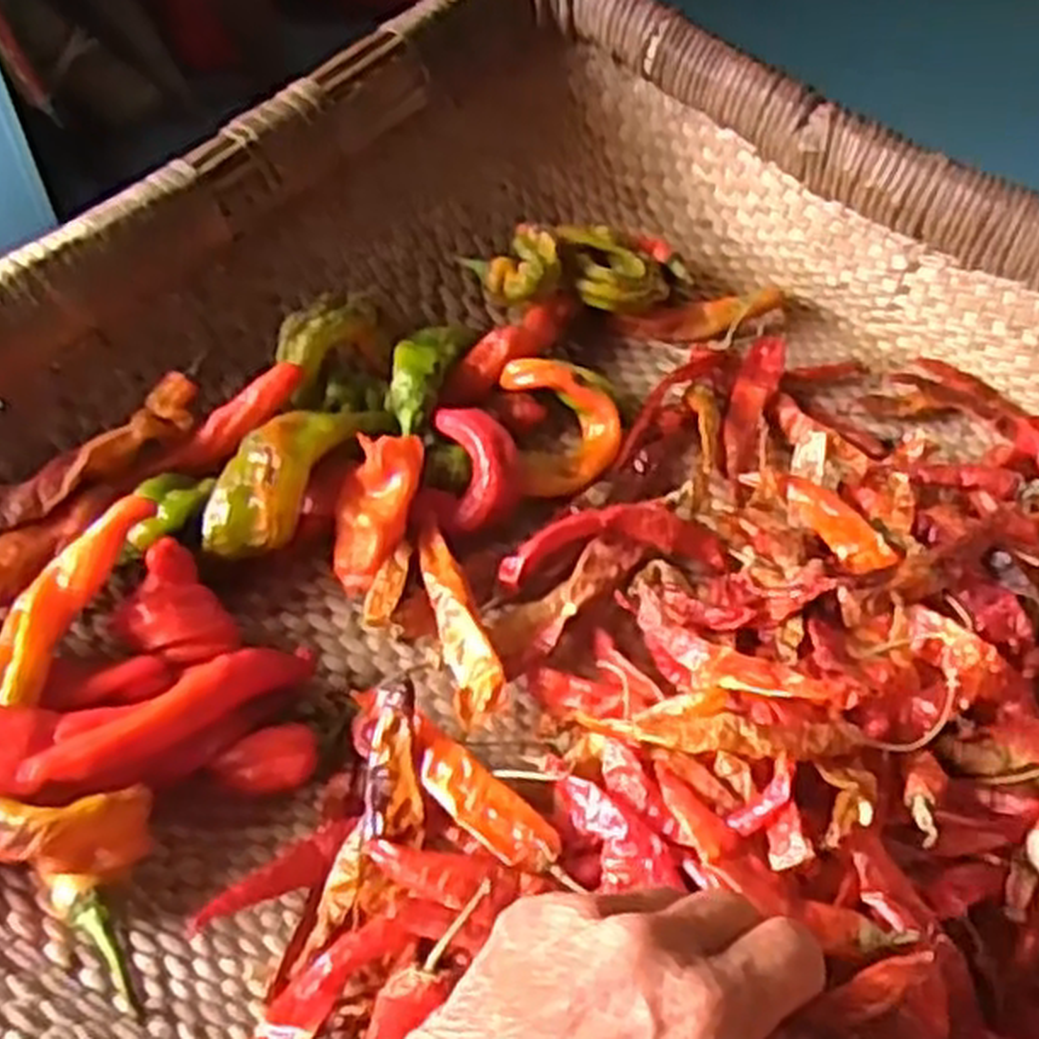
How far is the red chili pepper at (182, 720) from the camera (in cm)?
38.3
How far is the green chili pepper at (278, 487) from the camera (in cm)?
46.0
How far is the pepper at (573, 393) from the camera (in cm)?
52.0
